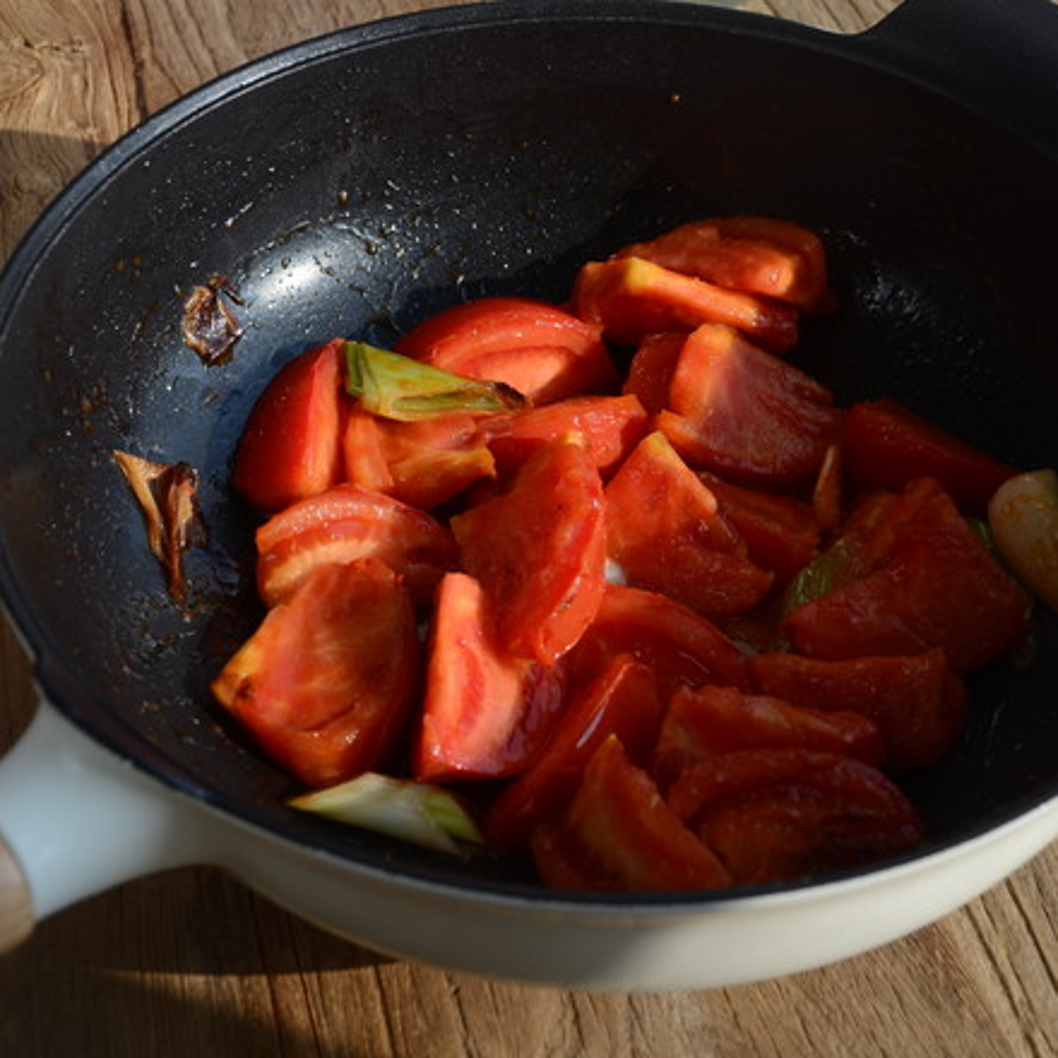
the scallion piece located at 395,811 distance from lens: 558 millimetres.
distance camera to the red tomato piece located at 792,811: 546 millimetres.
the spot at 717,181 range from camera: 698 millimetres.
depth at the spot at 922,453: 643 millimetres.
the spot at 61,354 range from camera: 603 millimetres.
depth at the spot at 912,551: 616 millimetres.
